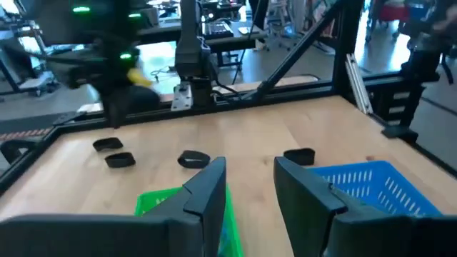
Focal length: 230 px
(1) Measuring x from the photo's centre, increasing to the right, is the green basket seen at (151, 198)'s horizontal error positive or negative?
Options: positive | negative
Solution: negative
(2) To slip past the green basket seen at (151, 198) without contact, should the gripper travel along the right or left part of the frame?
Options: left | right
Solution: right
